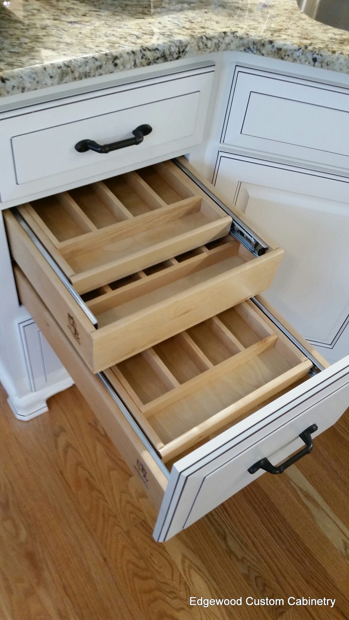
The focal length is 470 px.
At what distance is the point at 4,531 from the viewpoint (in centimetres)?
100

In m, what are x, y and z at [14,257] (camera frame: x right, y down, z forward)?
(-0.27, -0.09, 0.80)

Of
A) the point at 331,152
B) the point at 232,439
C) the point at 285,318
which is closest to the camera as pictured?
the point at 232,439

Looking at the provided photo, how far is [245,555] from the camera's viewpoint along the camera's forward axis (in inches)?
40.0

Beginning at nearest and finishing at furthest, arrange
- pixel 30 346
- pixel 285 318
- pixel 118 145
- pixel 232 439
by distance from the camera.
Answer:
pixel 232 439 < pixel 118 145 < pixel 30 346 < pixel 285 318

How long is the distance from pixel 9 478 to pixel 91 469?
0.18 m

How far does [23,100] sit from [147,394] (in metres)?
0.46

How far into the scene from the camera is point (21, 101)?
0.64 m

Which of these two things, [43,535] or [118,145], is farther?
[43,535]

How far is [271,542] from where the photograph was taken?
3.41 ft

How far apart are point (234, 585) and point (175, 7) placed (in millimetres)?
1103

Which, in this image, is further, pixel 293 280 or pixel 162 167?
pixel 293 280

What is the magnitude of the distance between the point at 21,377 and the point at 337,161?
0.82 metres

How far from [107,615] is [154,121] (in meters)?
0.92

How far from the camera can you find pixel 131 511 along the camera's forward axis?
106cm

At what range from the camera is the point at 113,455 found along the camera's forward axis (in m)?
1.14

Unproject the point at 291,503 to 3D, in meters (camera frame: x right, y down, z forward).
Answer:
(0.27, 0.45, 1.10)

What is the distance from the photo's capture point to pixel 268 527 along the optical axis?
1.06 metres

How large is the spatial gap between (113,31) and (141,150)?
0.18 metres

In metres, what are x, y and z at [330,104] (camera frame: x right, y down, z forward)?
(0.27, -0.35, 0.80)

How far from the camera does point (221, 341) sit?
816mm

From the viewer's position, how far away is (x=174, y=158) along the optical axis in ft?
2.98

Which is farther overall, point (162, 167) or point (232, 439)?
point (162, 167)
